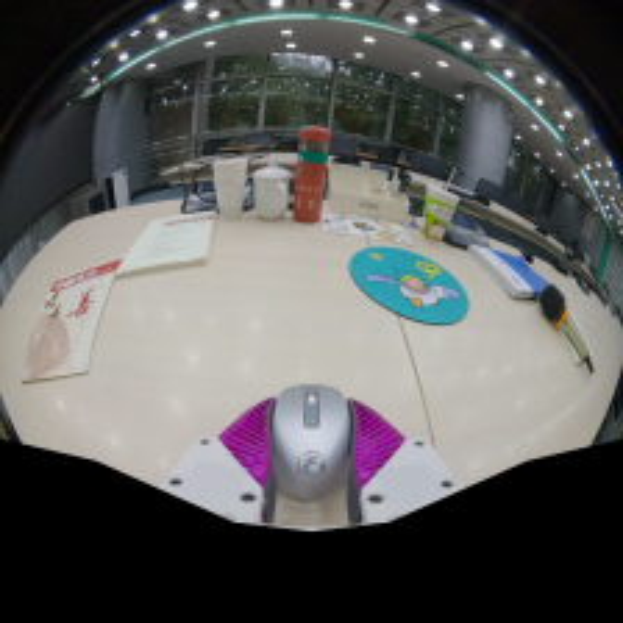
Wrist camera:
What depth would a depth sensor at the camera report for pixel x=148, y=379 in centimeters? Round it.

20 cm.

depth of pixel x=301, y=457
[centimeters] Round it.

11 cm.

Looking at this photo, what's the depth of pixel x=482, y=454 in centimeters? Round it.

16 cm.

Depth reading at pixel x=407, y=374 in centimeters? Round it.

24 cm.

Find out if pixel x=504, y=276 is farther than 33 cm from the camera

Yes.

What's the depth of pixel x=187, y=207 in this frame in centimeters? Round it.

54 cm.

